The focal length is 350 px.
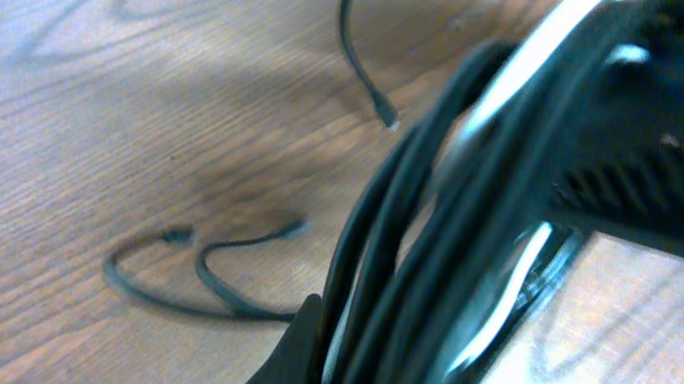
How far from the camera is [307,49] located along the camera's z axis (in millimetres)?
329

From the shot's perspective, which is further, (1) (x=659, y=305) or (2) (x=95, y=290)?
(1) (x=659, y=305)

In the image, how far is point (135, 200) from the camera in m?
0.275

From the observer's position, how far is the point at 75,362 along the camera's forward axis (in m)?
0.238

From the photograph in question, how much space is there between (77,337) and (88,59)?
238 millimetres

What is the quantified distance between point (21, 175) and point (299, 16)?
0.903 feet

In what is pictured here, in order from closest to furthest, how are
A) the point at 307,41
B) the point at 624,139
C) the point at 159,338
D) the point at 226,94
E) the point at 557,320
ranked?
1. the point at 624,139
2. the point at 159,338
3. the point at 557,320
4. the point at 226,94
5. the point at 307,41

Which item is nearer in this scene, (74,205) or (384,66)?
(74,205)

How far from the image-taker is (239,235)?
0.272 m

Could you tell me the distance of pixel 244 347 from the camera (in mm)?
248

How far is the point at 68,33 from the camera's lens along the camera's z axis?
1.041ft

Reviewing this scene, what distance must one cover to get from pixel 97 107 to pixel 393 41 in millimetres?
275

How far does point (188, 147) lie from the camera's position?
291 mm

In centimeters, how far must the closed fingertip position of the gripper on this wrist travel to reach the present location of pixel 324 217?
18.7

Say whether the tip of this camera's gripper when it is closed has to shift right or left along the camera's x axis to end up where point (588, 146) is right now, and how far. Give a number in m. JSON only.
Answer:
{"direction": "right", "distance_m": 0.063}

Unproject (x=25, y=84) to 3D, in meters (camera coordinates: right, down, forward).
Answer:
(-0.278, -0.094, 0.299)

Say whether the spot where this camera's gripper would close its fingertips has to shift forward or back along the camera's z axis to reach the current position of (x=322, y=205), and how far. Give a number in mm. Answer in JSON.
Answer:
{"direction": "forward", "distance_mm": 188}

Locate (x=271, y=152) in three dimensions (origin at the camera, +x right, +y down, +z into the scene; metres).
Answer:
(-0.062, -0.034, 0.295)

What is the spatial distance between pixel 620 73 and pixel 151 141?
31.0 centimetres

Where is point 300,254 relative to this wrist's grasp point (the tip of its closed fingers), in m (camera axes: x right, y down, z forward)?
(-0.033, 0.015, 0.176)

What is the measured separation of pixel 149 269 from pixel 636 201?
28.7cm

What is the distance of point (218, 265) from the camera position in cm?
26.4

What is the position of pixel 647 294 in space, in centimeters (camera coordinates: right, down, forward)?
(24.6, 8.3, 27.9)

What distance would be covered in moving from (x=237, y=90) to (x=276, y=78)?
0.036 metres

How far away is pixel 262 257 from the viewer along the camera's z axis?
0.268m

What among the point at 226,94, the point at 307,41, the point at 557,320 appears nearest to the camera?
the point at 557,320
